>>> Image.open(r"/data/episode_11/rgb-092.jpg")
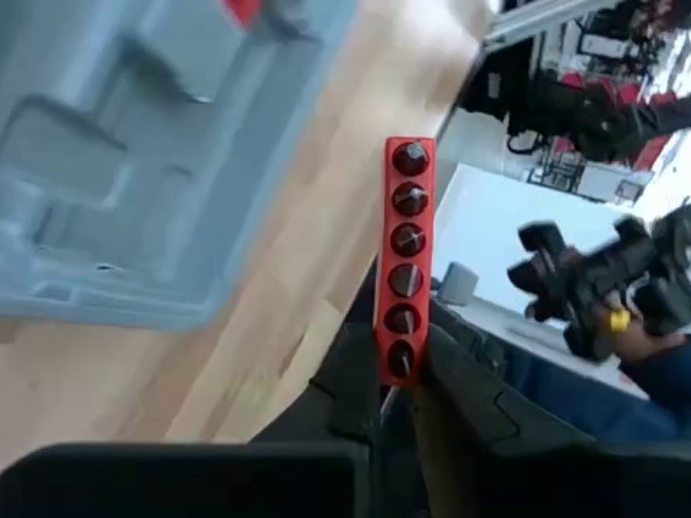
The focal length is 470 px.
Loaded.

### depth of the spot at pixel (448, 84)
37.0 cm

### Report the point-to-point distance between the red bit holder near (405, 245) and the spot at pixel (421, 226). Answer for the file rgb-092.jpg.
0.5 cm

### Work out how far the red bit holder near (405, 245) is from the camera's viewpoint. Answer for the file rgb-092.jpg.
9.5 cm

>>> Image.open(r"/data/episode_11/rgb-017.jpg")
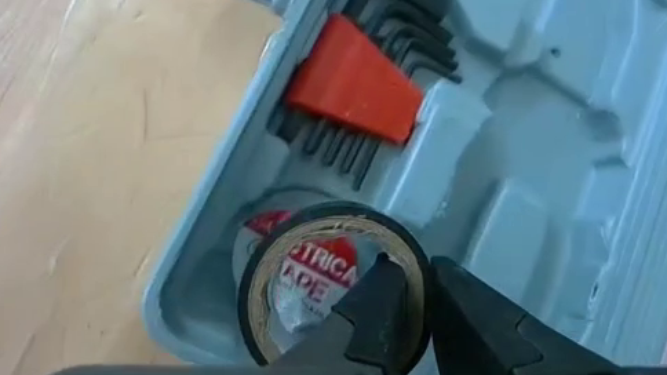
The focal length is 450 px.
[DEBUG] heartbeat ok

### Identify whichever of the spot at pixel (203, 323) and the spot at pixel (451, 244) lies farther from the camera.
the spot at pixel (451, 244)

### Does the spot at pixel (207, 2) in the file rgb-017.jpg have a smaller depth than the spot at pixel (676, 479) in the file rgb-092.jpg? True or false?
false

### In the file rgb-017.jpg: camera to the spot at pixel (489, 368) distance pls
6.1 cm

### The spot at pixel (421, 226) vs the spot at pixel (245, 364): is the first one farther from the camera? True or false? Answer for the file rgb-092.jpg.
false

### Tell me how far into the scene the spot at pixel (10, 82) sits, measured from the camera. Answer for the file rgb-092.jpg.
9.6 cm

